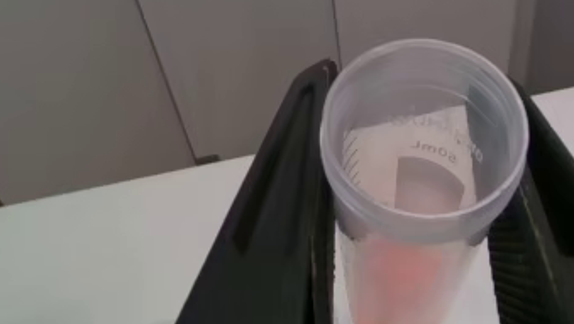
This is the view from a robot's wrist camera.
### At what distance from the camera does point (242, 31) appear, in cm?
116.8 cm, roughly.

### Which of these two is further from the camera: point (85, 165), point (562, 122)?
Point (85, 165) is more distant.

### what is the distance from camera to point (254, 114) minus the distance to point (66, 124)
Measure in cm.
About 19.3 cm.

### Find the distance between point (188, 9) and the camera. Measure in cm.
Roughly 112.3 cm from the viewpoint.

